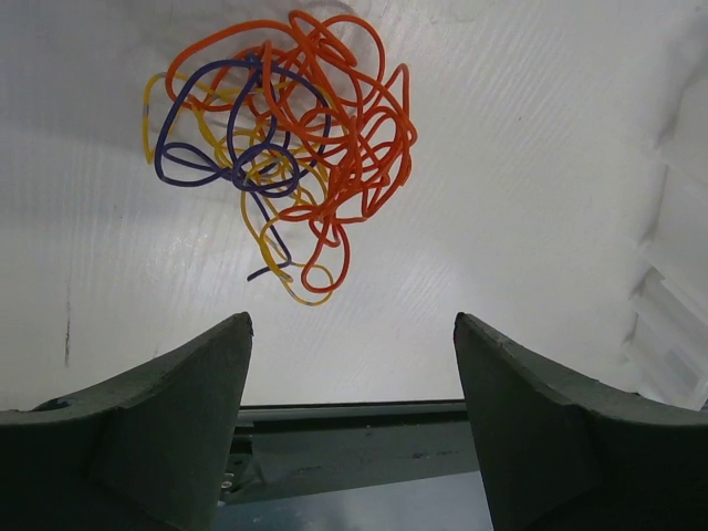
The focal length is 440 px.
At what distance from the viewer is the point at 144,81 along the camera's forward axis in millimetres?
139

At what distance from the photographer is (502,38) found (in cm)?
16.3

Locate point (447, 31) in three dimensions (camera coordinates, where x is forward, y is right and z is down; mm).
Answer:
(155, 33, -87)

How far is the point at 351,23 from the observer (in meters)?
0.144

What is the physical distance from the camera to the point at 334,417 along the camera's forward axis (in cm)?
34.7

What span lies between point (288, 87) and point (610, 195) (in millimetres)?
202

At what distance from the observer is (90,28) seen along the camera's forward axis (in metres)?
0.125

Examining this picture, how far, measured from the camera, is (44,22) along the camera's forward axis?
0.122 meters

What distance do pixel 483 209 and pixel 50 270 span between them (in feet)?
0.662

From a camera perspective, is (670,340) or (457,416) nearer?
(670,340)

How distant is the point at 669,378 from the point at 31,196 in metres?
0.443

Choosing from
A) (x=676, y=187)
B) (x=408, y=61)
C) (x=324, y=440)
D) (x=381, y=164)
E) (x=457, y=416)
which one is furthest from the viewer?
(x=457, y=416)

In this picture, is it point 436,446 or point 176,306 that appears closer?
point 176,306

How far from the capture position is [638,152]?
0.229 m

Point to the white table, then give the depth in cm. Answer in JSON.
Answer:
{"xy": [531, 166], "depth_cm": 21.4}

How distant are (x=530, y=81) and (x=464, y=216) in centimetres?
7.0

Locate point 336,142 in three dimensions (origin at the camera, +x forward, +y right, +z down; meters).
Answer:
(0.134, -0.006, -0.040)

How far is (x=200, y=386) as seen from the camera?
0.102 meters
